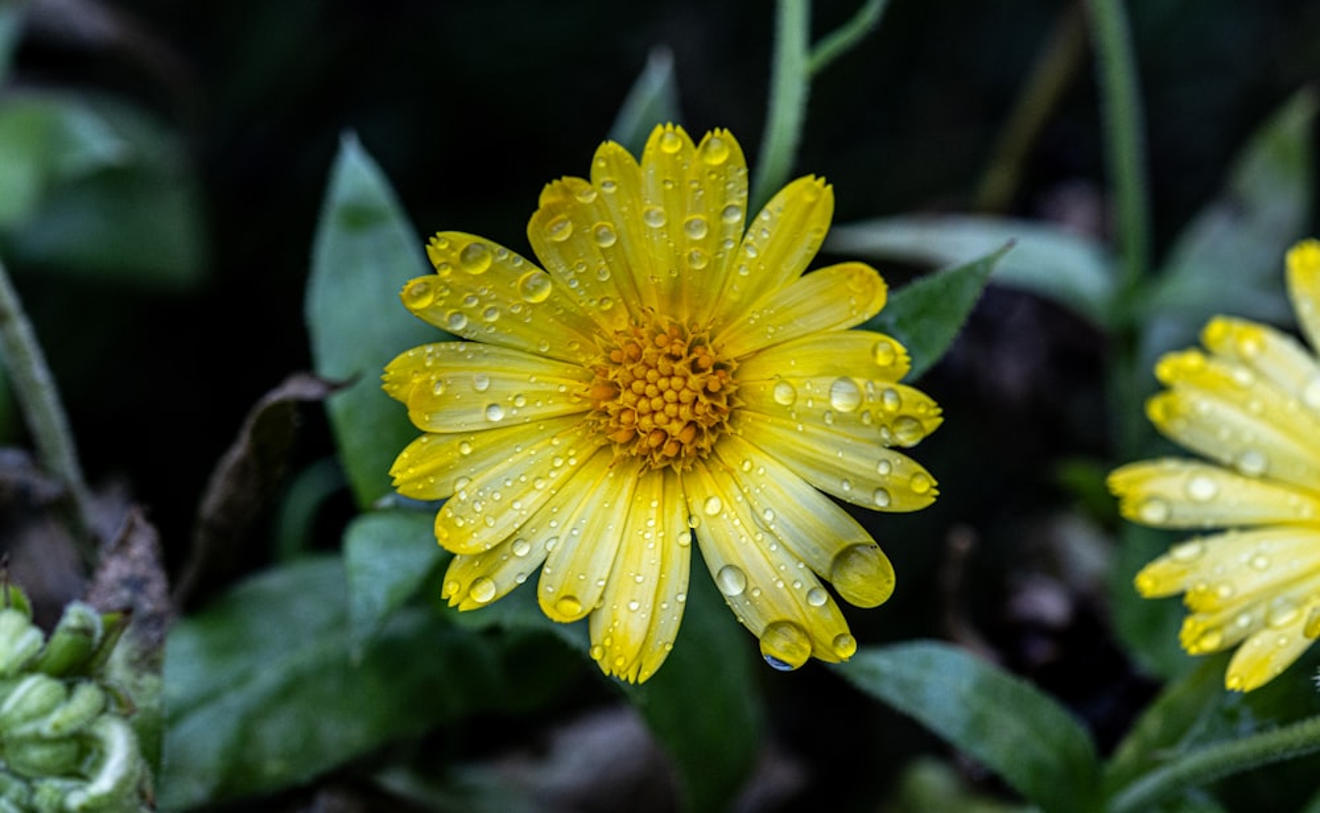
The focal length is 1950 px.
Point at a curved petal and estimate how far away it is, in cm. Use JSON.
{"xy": [646, 582], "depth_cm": 16.8}
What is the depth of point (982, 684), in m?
0.197
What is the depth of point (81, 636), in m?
0.172
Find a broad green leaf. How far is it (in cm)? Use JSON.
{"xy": [364, 316], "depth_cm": 20.8}
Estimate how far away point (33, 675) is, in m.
0.167
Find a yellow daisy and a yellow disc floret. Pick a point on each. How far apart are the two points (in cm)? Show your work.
Yellow daisy: pixel (661, 407), depth ≈ 18.0 cm
Yellow disc floret: pixel (663, 393), depth ≈ 18.1 cm
Gap in the image plane ≈ 0.1 cm
Depth gap = 18.1 - 18.0 = 0.1 cm
Distance = √(gap in the image plane² + depth gap²) = √(0.1² + 0.1²) = 0.1 cm
